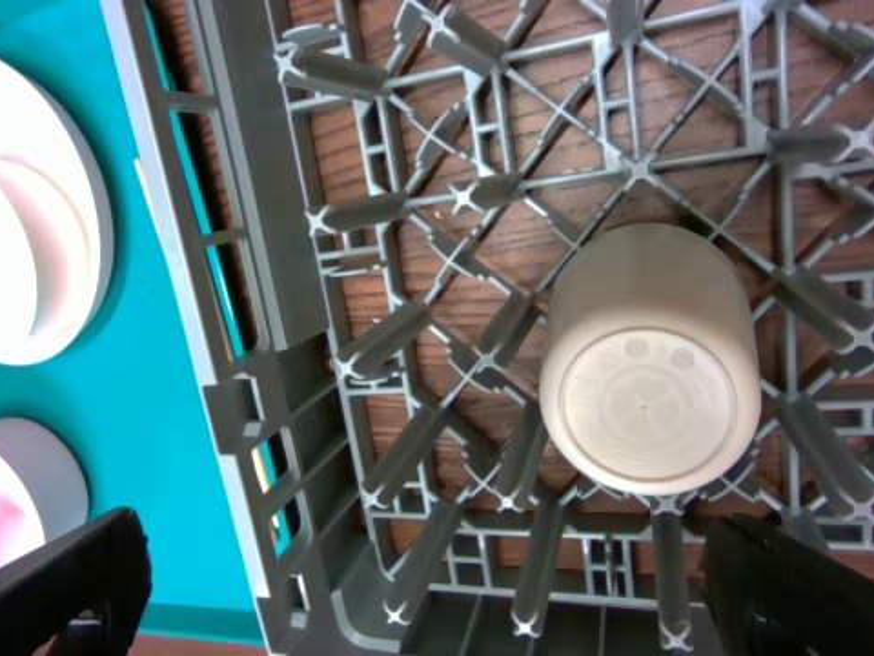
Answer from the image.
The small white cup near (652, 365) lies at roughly 0.153 metres from the camera.
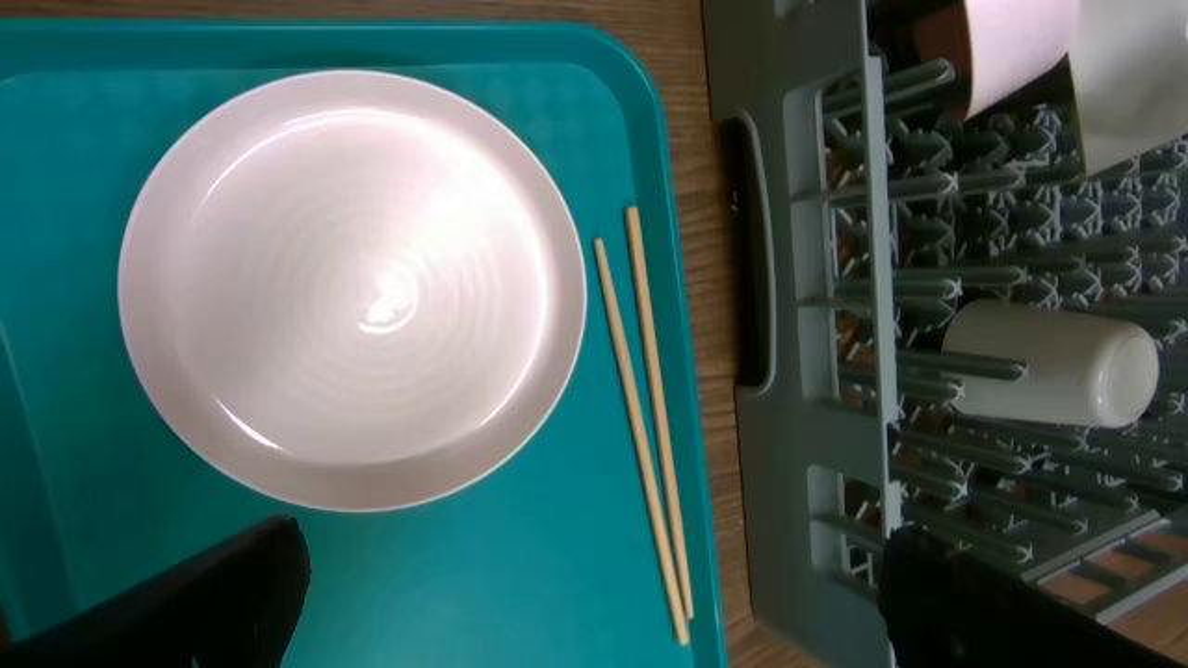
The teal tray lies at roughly 0.306 metres from the camera.
